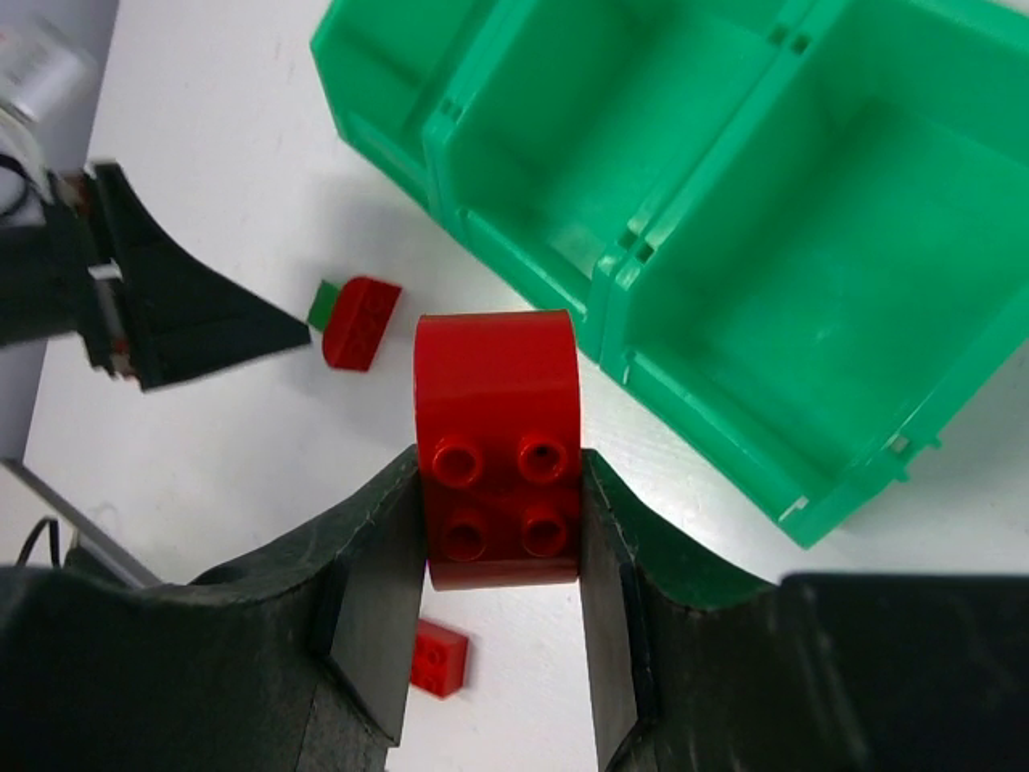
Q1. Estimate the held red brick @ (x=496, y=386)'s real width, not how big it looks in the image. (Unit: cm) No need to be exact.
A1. 3 cm

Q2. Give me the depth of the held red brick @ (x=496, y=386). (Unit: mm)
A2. Close to 126 mm.

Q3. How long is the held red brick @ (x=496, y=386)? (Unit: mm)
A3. 59 mm or so.

